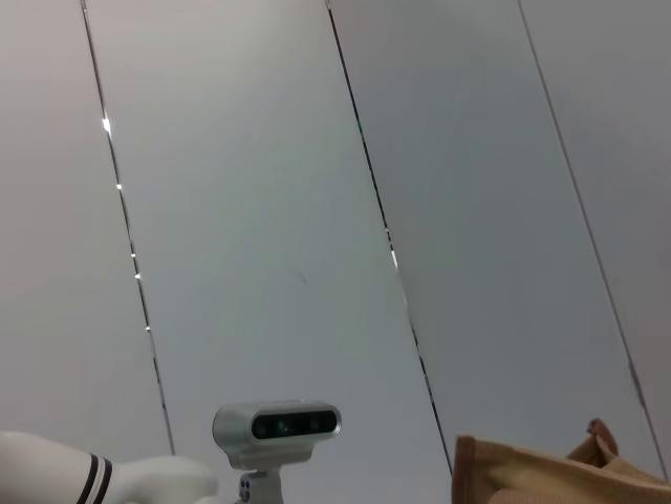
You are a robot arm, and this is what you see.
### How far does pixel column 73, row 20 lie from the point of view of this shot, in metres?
0.928 m

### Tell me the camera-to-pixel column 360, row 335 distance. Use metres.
0.992 m

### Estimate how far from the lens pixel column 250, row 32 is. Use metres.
1.036 m

